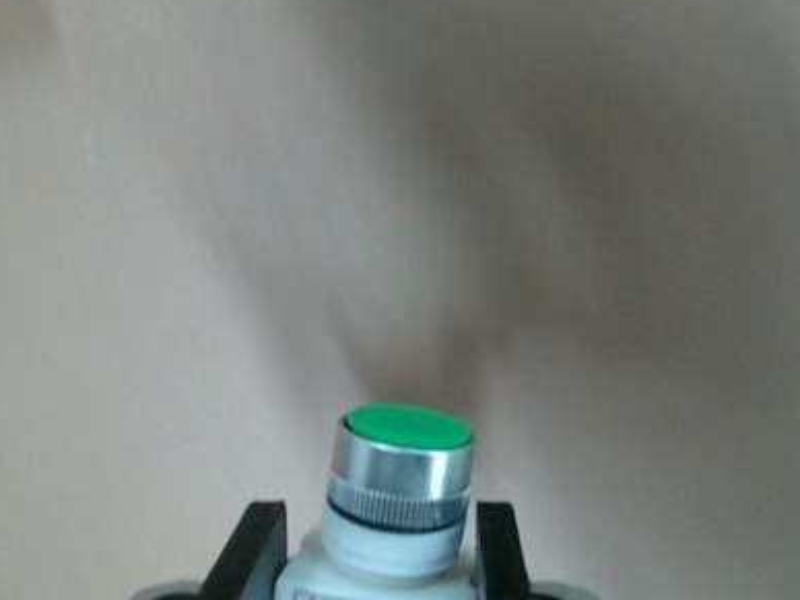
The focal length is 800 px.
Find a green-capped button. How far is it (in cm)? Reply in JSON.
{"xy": [413, 427], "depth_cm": 16.0}
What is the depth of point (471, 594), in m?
0.146
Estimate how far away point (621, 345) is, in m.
0.247
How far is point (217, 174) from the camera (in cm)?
24.8
